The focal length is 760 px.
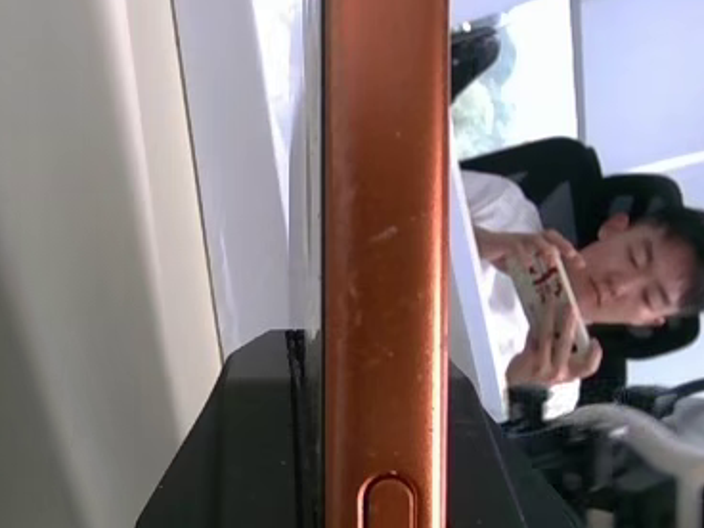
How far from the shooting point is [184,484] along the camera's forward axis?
0.219 ft

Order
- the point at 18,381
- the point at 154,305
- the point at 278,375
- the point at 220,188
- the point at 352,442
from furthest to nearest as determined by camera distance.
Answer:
the point at 220,188 → the point at 154,305 → the point at 18,381 → the point at 278,375 → the point at 352,442

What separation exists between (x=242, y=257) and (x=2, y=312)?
0.318 feet

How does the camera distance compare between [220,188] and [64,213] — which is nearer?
[64,213]

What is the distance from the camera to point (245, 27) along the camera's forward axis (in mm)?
221

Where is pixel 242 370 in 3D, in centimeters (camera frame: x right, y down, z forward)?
(-1.2, 1.1, 8.0)

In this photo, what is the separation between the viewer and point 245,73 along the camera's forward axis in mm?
217

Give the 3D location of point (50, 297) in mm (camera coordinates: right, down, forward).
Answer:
(-48, 5, 116)

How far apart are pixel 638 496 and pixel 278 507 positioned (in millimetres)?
210

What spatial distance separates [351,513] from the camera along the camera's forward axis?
56 mm

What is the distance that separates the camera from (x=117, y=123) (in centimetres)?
15.1

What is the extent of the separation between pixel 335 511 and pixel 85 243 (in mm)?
89

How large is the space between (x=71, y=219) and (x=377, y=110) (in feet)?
0.283

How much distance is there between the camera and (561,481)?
25.3 cm

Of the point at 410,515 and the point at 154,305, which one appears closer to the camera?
the point at 410,515

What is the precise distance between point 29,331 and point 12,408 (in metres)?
0.013

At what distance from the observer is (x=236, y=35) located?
0.216 meters

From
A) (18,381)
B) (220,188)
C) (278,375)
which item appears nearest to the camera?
(278,375)

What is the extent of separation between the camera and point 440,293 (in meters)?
0.057

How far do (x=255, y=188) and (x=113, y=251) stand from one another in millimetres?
77

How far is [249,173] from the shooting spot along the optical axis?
21.0 centimetres

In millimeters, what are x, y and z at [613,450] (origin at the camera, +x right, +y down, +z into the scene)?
(84, 61, 255)

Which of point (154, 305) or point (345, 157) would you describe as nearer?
point (345, 157)
